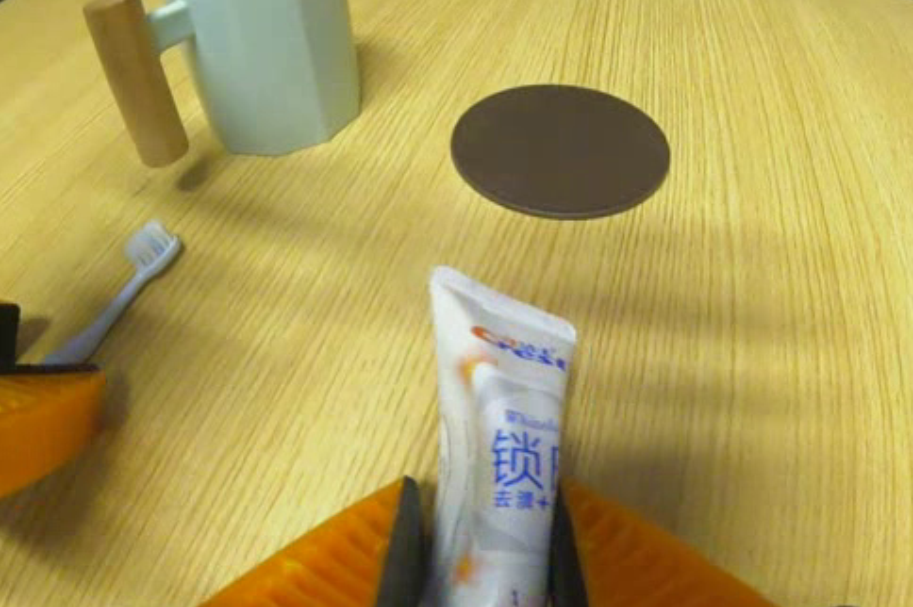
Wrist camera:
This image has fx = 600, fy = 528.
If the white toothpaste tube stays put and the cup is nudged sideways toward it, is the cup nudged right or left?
right
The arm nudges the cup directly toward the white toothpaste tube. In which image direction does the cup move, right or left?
right
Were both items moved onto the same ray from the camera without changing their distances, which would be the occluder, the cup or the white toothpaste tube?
the white toothpaste tube
